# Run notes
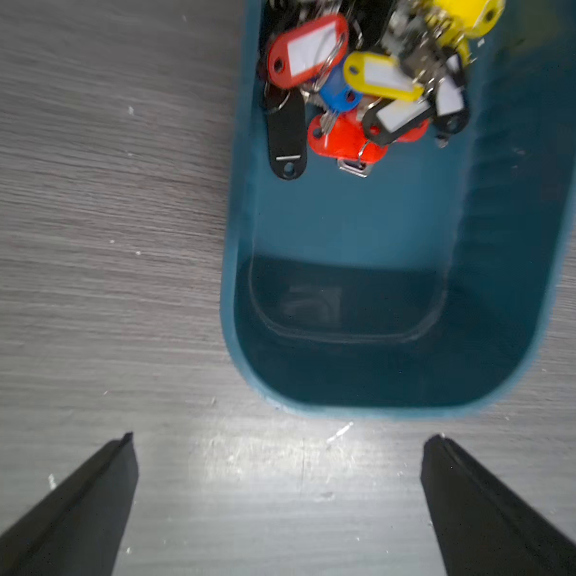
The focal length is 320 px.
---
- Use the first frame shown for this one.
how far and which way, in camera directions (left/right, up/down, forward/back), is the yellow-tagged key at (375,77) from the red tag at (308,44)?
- Right: 1.5 inches; down: 0.2 inches; forward: 0.7 inches.
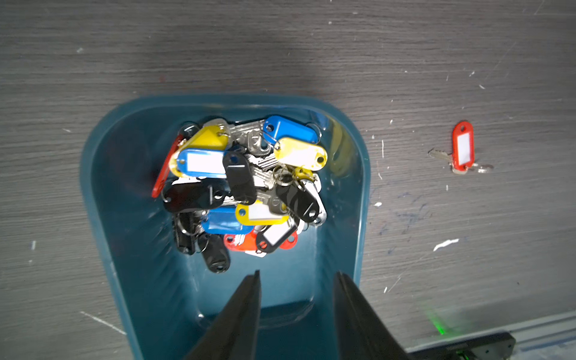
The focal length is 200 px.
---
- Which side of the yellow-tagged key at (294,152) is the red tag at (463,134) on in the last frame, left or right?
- Right.
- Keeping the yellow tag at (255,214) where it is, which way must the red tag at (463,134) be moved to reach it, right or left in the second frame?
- Left.
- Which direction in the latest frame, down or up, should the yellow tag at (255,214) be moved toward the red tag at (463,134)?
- Up.
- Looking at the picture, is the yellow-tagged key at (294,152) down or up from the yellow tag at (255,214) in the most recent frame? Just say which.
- Up.
